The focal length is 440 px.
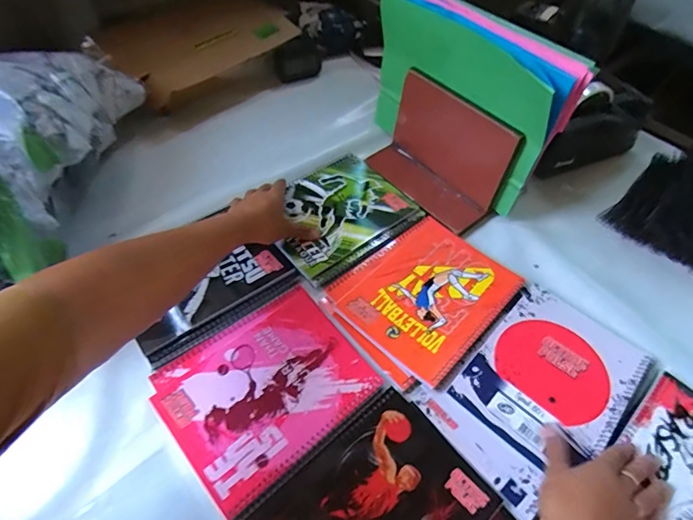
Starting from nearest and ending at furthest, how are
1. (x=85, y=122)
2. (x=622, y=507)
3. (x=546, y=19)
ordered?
1. (x=622, y=507)
2. (x=85, y=122)
3. (x=546, y=19)

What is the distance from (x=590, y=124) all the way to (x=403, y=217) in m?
0.32

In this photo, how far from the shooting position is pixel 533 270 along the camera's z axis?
57.5 cm

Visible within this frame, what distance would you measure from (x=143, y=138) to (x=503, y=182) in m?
0.56

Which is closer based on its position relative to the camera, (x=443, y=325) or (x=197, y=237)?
(x=197, y=237)

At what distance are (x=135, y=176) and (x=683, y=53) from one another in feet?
6.48

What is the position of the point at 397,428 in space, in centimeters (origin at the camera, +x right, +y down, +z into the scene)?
(5.2, 16.9, 43.8)

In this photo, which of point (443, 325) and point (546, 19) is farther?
point (546, 19)

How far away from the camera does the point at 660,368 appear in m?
0.48

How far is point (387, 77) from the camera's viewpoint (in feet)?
2.15

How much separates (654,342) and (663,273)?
0.12m

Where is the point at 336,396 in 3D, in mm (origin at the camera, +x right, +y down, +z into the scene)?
(-11, 143, 455)

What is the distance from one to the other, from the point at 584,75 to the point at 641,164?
0.34 meters

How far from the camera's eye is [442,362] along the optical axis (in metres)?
0.48

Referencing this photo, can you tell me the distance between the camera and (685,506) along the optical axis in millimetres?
402

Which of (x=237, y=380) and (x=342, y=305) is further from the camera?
(x=342, y=305)

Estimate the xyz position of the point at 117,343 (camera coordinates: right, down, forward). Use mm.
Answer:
(-170, 63, 324)

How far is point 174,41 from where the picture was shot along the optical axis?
29.59 inches

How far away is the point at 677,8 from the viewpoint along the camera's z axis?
1.52 metres

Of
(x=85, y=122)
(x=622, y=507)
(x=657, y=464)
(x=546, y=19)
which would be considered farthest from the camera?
(x=546, y=19)

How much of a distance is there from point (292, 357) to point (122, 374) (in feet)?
0.58

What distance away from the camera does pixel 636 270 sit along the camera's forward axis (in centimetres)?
59.8

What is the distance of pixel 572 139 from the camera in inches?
25.53
